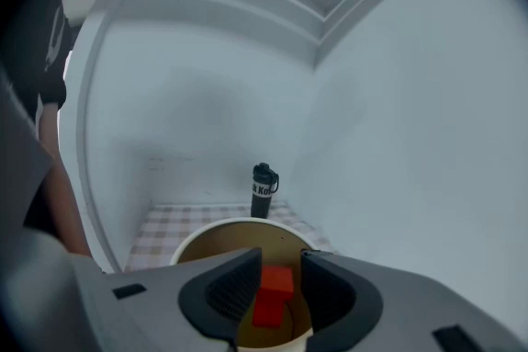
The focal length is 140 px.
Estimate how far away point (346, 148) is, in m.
0.445
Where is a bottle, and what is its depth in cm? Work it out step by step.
Position in the image: (266, 181)
Edge pixels: (253, 189), (276, 191)
Apparent size = √((276 − 253)² + (191 − 189)²) = 23 px
Actual size ≈ 8.4 cm
Depth = focal length × actual size ÷ apparent size = 140 × 8.4 ÷ 23 = 51.1 cm
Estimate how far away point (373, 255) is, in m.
0.335
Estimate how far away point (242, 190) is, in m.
0.629
